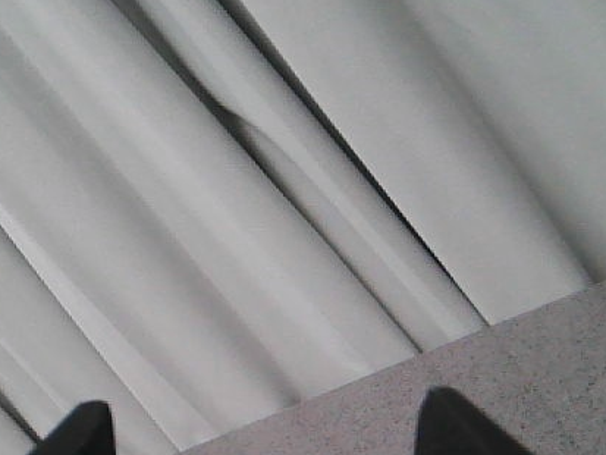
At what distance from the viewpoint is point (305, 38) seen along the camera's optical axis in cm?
58.4

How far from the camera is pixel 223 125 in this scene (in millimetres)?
688

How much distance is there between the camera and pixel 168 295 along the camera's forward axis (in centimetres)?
77.3

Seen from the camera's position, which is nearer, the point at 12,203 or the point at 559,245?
the point at 559,245

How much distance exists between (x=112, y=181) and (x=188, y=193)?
10.3cm

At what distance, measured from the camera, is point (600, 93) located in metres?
0.546

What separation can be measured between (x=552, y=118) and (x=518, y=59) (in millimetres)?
53

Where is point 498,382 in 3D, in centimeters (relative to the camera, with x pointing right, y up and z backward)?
(15.1, -12.1, -56.6)

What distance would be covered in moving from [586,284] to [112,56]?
1.513 feet

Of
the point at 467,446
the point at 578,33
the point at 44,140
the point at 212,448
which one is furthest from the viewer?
the point at 212,448

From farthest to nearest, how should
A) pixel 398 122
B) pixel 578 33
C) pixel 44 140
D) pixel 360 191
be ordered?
1. pixel 44 140
2. pixel 360 191
3. pixel 398 122
4. pixel 578 33

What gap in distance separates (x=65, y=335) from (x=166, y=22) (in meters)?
0.426

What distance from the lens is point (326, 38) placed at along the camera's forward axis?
1.899 ft

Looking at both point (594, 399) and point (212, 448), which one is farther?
point (212, 448)

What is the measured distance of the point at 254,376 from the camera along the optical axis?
0.789 m

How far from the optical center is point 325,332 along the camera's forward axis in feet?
2.369

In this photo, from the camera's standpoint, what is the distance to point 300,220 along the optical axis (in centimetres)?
68.5

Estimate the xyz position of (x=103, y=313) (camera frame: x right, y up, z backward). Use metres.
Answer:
(-0.227, -0.097, -0.802)

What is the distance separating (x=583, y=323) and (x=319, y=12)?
315 mm

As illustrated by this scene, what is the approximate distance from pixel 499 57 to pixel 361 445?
1.110ft

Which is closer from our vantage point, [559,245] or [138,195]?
[559,245]

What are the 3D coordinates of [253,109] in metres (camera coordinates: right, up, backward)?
(-0.044, 0.104, -0.637)

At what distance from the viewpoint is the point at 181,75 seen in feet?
2.228
